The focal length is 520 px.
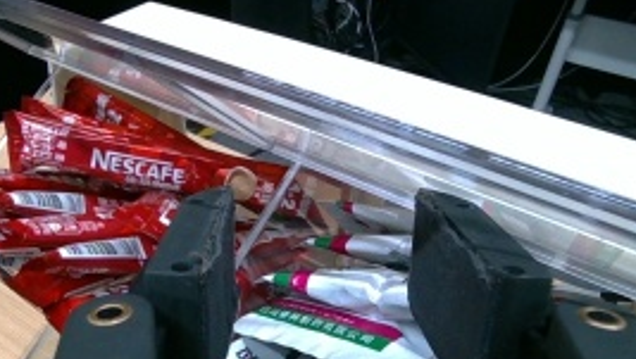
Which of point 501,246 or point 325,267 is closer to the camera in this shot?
point 501,246

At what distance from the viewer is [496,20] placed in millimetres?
1510

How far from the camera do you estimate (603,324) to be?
0.219 feet

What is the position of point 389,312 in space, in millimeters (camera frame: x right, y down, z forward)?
(22, 41, 159)

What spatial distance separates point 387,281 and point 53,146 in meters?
0.144

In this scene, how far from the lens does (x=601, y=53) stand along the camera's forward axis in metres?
1.613

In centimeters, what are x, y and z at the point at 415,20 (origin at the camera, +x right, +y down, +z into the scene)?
(32.4, -53.5, 180.8)

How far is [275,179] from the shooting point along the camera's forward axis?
0.220 metres

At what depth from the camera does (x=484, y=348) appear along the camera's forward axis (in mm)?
72

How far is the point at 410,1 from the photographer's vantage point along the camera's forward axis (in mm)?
1801

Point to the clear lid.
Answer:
(446, 153)

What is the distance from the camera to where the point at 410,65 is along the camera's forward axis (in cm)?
191.4

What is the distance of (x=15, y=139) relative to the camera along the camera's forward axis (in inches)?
8.05

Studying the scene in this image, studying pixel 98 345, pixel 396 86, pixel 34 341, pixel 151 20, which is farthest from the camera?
pixel 34 341

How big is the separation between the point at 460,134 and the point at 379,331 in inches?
2.86

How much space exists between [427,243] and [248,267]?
10.5 centimetres

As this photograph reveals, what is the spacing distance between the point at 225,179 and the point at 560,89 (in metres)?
2.046

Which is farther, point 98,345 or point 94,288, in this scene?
point 94,288
